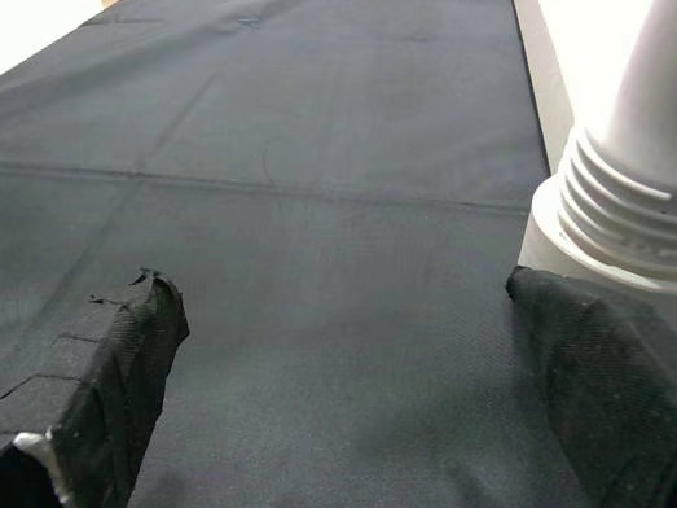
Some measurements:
Comparing how far the surface at x=249, y=436 and the surface at x=609, y=494 are from the camera, the nearer is the surface at x=609, y=494.
Comparing how far the surface at x=653, y=293 and the surface at x=237, y=21 are from the camera, the nearer is the surface at x=653, y=293.
Comparing how far the surface at x=654, y=136 and the surface at x=544, y=220 are from the camera, the nearer is the surface at x=654, y=136.
In the real scene, the surface at x=609, y=494 and the surface at x=249, y=436 are separated by 99 millimetres, point to point.
Looking through the camera, the surface at x=377, y=439 is about 149 millimetres away.
In the real scene, the surface at x=544, y=220 and the surface at x=654, y=136 are separated by 42 millimetres, point to point.
